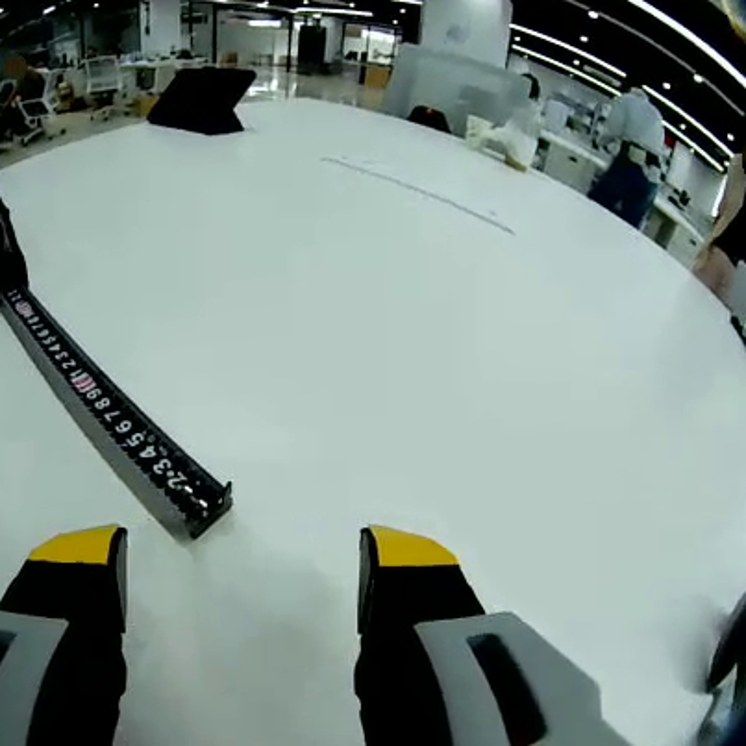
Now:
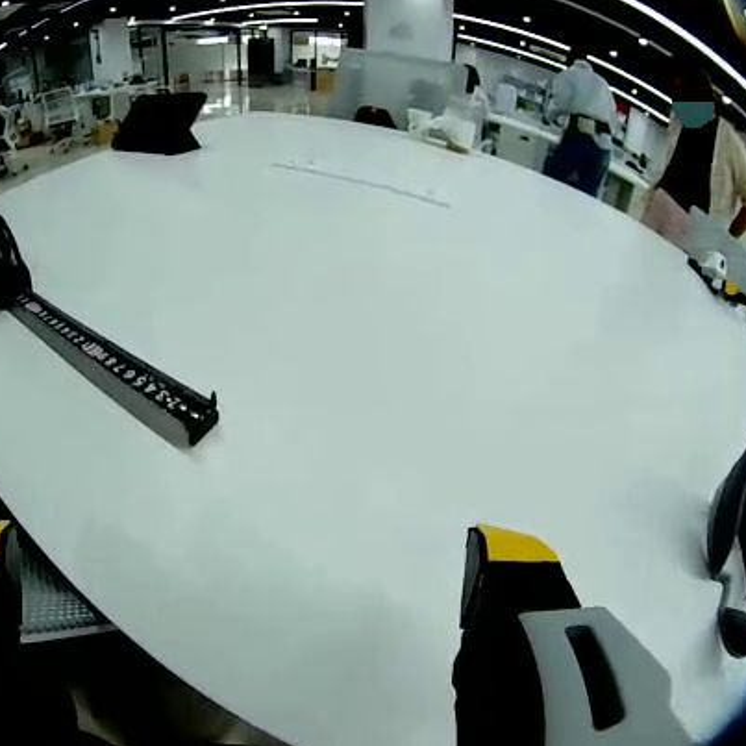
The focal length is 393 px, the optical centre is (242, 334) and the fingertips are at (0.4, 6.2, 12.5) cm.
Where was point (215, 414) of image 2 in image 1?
[227, 504]
